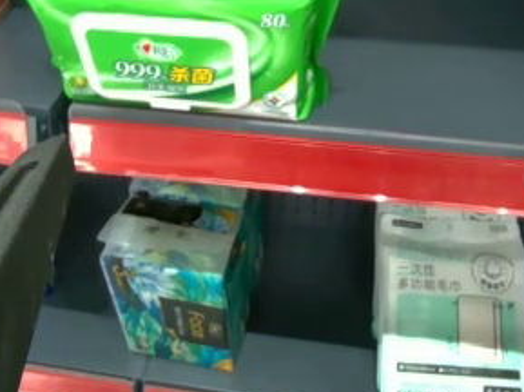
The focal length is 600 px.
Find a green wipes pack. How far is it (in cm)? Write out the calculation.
Pixel: (185, 29)
Opposite edges: (42, 25), (325, 36)
Size in pixels = sqrt((325 - 42)**2 + (36 - 25)**2) = 283 px
True size ~ 18.0 cm
Distance = focal length * true size / size in pixels = 600 * 18.0 / 283 = 38.2 cm
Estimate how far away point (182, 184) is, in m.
0.646
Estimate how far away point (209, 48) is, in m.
0.368
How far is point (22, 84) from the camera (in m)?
0.440
